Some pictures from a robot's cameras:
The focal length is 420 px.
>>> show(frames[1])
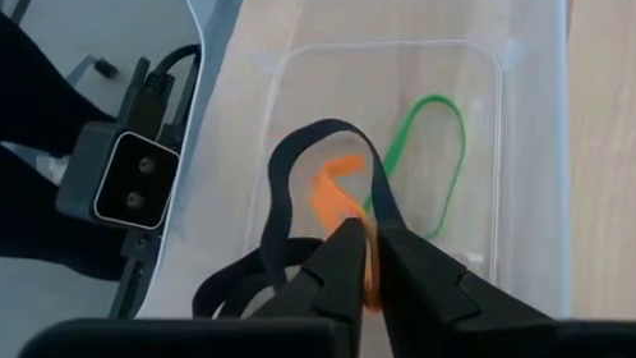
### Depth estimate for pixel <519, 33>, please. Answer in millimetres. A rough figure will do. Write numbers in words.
One hundred ninety-five millimetres

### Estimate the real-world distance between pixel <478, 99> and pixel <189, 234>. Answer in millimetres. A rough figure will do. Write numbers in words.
One hundred sixty-three millimetres

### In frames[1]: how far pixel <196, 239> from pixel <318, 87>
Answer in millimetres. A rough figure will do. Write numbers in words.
One hundred four millimetres

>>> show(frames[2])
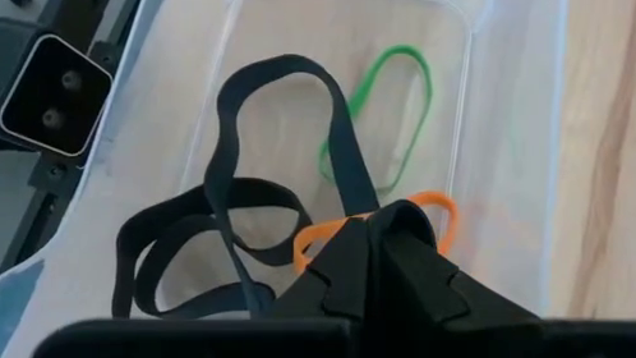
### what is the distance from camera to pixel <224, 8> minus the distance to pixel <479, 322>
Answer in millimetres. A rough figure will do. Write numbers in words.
One hundred fifty millimetres

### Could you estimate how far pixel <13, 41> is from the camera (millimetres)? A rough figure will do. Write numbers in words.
One hundred fifty-seven millimetres

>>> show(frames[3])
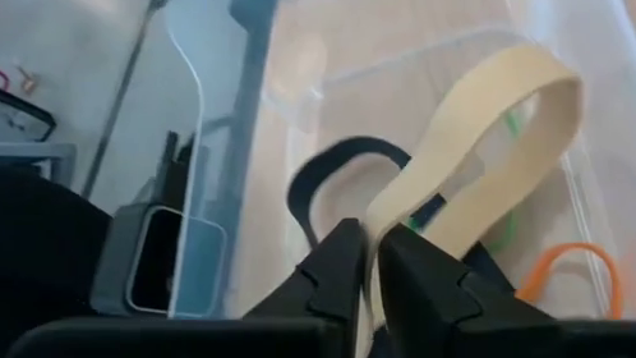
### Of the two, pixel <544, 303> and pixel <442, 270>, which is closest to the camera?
Pixel <442, 270>

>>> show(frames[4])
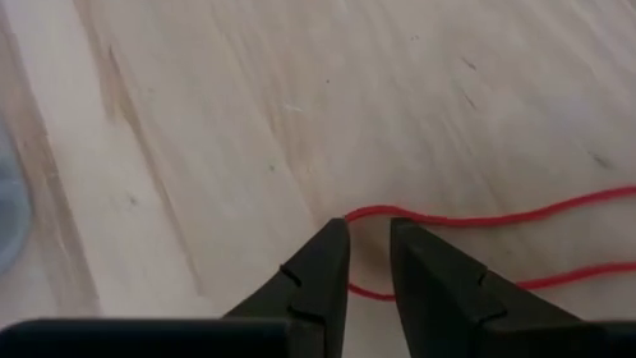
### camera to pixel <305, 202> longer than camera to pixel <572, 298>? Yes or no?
Yes

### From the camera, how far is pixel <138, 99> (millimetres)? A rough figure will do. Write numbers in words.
One hundred forty-eight millimetres

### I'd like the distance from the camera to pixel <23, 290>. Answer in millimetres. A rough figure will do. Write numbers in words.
One hundred seventy-three millimetres

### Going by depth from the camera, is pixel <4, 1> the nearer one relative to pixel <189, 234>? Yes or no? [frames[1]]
No

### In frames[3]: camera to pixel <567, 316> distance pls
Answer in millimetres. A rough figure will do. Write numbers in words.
One hundred twenty-seven millimetres

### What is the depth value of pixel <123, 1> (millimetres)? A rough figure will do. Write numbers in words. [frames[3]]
Two thousand one hundred seventy-three millimetres

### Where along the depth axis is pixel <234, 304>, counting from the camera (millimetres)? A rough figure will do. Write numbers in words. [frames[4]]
One hundred thirty-two millimetres

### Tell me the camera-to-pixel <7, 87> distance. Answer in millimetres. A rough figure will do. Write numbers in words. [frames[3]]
Two thousand three hundred fifty-nine millimetres

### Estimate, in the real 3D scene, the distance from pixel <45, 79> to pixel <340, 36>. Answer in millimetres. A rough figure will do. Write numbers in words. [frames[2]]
One hundred twenty-eight millimetres

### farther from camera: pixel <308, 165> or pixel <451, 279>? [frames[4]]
Pixel <308, 165>

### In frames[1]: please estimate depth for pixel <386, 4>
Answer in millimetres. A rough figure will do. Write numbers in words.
Two hundred twenty-one millimetres

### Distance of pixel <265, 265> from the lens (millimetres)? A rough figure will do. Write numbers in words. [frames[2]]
One hundred seventy-four millimetres

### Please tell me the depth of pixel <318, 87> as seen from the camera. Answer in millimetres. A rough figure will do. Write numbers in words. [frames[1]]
Two hundred twenty-one millimetres

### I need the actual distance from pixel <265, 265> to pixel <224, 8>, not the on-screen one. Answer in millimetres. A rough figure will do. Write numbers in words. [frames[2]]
One hundred thirty millimetres

